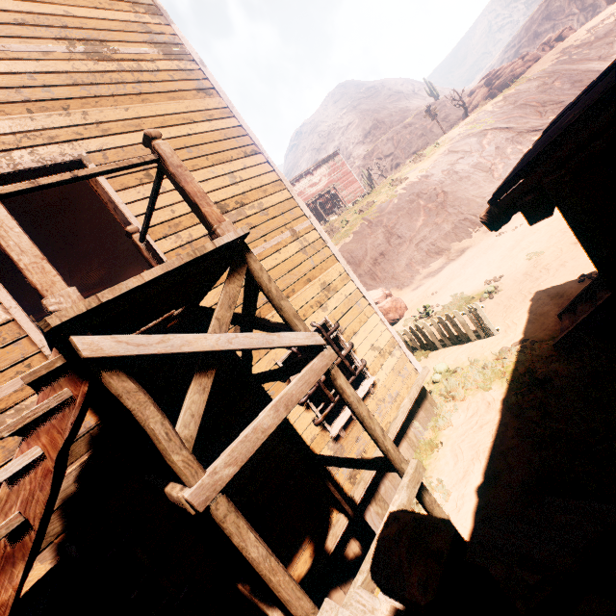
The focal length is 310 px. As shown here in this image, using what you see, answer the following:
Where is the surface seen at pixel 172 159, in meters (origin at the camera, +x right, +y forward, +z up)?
(-1.20, 2.74, 1.32)

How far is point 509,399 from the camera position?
575cm

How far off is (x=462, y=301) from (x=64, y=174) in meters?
11.4

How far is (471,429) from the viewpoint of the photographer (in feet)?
18.9

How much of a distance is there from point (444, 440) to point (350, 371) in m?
2.45

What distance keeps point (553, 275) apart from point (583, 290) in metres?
2.70

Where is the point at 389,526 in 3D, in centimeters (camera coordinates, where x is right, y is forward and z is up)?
(16, 62, -44)

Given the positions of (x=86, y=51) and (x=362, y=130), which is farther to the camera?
(x=362, y=130)

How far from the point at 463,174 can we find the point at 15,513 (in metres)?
25.0

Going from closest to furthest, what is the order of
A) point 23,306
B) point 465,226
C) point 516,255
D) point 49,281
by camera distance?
point 49,281
point 23,306
point 516,255
point 465,226

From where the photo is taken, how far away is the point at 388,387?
602 cm

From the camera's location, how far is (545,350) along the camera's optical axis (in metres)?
6.27

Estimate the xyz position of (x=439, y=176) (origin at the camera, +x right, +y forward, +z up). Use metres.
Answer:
(9.22, 21.62, 9.22)

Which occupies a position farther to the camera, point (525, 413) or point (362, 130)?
point (362, 130)

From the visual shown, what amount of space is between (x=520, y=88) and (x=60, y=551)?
35.4 meters

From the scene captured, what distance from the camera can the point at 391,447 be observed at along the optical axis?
10.00ft

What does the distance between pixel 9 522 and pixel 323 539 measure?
392 cm

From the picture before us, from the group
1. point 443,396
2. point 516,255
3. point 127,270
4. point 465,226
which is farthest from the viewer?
point 465,226

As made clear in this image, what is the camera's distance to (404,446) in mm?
5914

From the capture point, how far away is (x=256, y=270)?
2.85m

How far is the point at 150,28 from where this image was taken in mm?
5672

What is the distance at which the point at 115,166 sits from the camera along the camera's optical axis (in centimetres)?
248

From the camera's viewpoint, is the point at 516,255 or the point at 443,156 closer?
the point at 516,255
